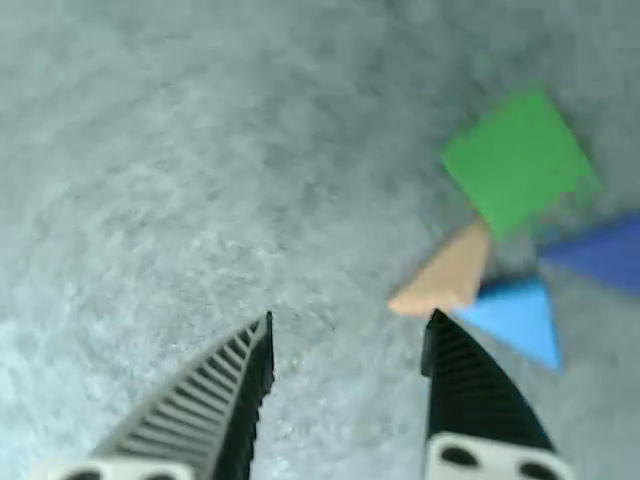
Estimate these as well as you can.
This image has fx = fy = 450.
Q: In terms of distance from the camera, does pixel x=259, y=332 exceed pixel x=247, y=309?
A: no
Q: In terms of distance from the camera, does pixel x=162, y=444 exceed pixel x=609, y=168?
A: no
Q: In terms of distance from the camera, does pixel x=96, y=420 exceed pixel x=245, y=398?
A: yes
